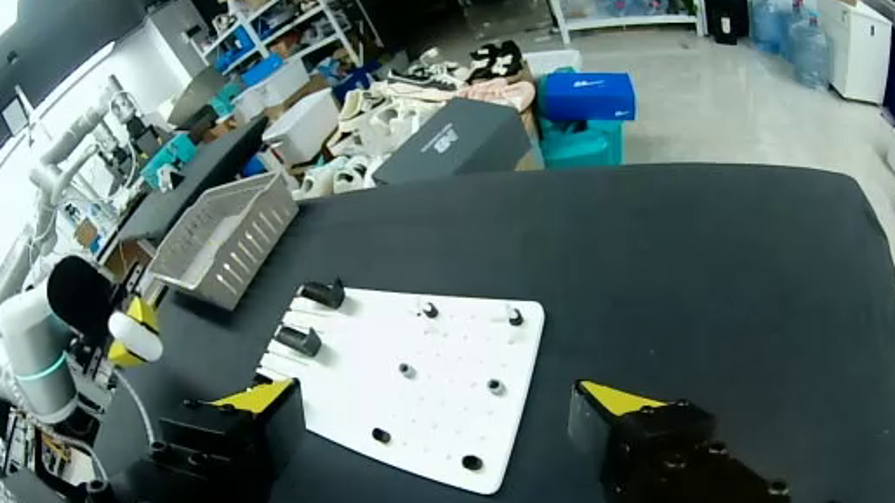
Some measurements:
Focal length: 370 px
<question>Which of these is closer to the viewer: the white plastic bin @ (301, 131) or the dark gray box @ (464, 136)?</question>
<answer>the dark gray box</answer>
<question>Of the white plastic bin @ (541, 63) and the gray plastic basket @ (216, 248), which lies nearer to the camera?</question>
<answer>the gray plastic basket</answer>
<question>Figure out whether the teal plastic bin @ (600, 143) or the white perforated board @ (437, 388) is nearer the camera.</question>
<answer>the white perforated board</answer>
